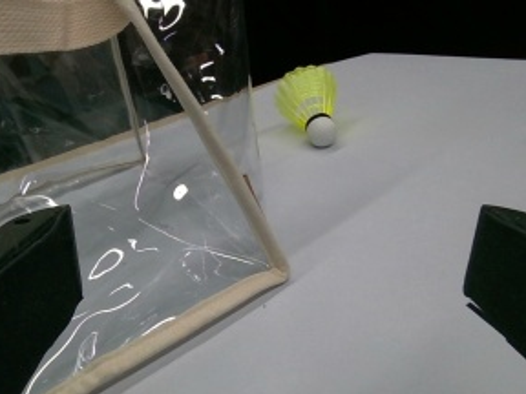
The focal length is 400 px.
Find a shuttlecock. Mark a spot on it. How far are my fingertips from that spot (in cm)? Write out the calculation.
Where the fingertips would meet: pixel (278, 245), depth ≈ 11.4 cm
Shuttlecock: pixel (305, 97), depth ≈ 37.6 cm
Forward = object depth - fingertip depth = 37.6 - 11.4 = 26.2 cm
Right of the fingertips ≈ 4.8 cm
Down from the fingertips ≈ -12.3 cm
Straight-line distance = sqrt(forward^2 + right^2 + down^2) = sqrt(26.2^2 + 4.8^2 + (-12.3)^2) = 29.3 cm
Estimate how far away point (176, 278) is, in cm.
23.1
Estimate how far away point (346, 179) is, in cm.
30.7
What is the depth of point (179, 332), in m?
0.187
